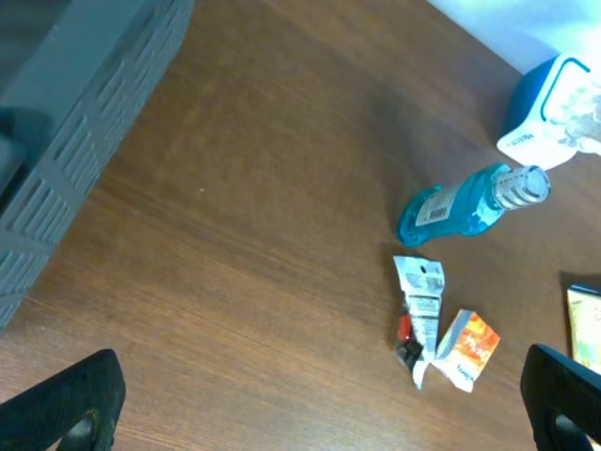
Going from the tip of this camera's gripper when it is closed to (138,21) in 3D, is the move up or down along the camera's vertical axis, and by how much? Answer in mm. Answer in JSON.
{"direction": "up", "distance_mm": 128}

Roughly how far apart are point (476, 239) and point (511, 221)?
6.7 centimetres

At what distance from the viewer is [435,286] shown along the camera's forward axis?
0.45 metres

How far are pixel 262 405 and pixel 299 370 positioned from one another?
0.158ft

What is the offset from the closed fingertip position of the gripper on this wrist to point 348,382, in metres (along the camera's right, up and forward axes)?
(0.046, -0.130, 0.326)

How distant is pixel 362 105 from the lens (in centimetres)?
47.5

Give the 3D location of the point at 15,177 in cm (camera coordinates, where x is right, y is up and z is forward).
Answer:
(-11.4, 1.9, 16.9)

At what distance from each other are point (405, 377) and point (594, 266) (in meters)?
0.35

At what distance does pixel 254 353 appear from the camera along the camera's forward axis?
39.6cm

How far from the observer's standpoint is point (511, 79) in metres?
0.56

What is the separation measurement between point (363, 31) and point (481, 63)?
0.601ft

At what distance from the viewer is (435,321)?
1.424 ft

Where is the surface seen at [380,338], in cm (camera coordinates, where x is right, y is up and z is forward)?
(8.7, -12.4, 43.9)

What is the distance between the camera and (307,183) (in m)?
0.44

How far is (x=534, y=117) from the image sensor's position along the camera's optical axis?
1.565ft

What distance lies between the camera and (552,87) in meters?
0.47

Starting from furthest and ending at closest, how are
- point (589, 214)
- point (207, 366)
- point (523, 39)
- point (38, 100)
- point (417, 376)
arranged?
point (589, 214), point (523, 39), point (417, 376), point (207, 366), point (38, 100)

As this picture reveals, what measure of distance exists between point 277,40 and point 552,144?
361 mm

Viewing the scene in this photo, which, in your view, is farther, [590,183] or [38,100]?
[590,183]

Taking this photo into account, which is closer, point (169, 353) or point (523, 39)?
point (169, 353)

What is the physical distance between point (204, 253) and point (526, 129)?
1.344 ft

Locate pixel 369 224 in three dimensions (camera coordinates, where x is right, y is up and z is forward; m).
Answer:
(0.079, 0.001, 0.455)

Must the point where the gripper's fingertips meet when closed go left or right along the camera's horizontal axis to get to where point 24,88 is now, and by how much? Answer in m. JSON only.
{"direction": "left", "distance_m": 0.113}

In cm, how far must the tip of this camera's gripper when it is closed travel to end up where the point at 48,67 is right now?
16.0

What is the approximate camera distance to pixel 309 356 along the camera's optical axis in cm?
41.2

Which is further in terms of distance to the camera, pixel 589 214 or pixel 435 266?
pixel 589 214

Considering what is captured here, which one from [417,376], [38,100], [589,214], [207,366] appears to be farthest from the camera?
[589,214]
